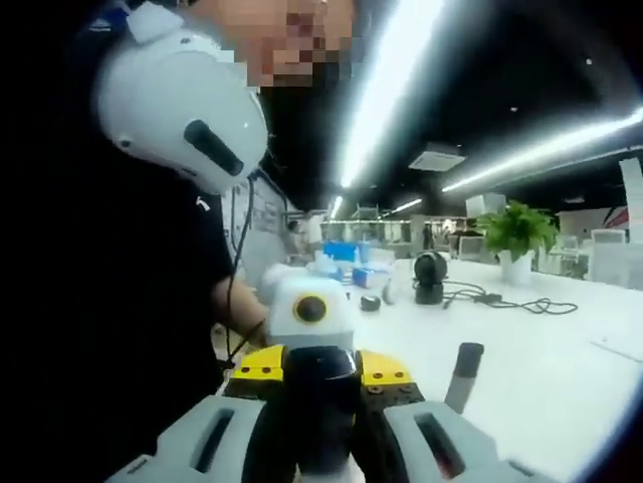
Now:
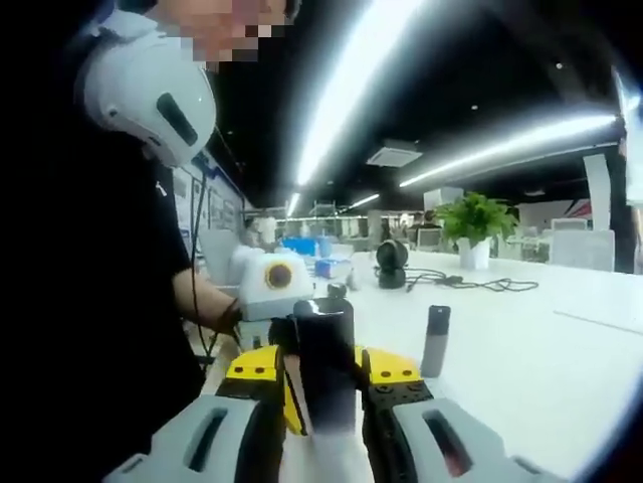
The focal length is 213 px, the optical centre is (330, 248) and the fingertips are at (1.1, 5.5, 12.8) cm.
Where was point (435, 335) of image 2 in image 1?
[463, 377]
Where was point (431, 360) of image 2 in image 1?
[455, 399]
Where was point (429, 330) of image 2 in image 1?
[457, 370]
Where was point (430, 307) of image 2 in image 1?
[461, 344]
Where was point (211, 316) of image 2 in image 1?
[242, 324]
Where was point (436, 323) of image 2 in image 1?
[465, 363]
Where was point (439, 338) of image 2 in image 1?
[467, 380]
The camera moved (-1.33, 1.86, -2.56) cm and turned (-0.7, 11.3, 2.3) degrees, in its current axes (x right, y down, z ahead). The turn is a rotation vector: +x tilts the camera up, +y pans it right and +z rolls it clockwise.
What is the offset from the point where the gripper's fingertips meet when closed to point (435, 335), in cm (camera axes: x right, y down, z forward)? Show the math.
Match in image 1: (463, 377)
Lens distortion: too large to triangulate
Estimated depth ≈ 18.2 cm
Right of the camera ≈ 10.5 cm
Down from the camera ≈ 8.7 cm
From the fingertips = (right, down, depth) - fingertips = (10.5, 8.7, 18.2) - (1.1, 5.5, 12.8) = (9.4, 3.2, 5.4) cm
Would the fingertips close on that exact spot? no
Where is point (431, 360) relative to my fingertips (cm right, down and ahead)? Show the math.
Match in image 1: (455, 399)
Lens distortion: too large to triangulate
Estimated depth ≈ 18.4 cm
Right of the camera ≈ 10.6 cm
Down from the camera ≈ 11.9 cm
From the fingertips = (right, down, depth) - fingertips = (10.6, 11.9, 18.4) - (1.1, 5.5, 12.8) = (9.5, 6.4, 5.6) cm
Would the fingertips close on that exact spot? no
